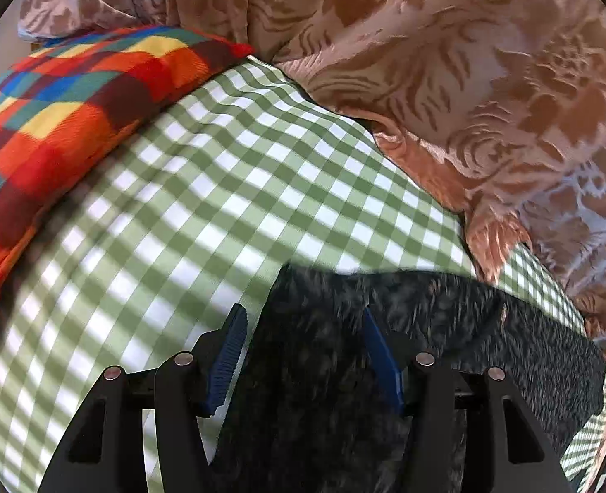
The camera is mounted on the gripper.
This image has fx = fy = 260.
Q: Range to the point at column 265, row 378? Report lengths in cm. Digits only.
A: 12.2
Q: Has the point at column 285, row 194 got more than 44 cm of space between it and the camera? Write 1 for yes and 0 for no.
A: 0
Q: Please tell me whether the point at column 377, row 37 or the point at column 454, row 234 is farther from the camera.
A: point at column 454, row 234
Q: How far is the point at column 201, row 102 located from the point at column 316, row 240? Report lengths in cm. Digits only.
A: 15.7
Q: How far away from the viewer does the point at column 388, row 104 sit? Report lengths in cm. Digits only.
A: 21.2
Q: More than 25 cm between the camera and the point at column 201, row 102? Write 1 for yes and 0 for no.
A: 0
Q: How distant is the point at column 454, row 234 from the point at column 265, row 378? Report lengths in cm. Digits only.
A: 19.6
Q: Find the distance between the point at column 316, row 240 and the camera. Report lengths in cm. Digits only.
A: 17.0
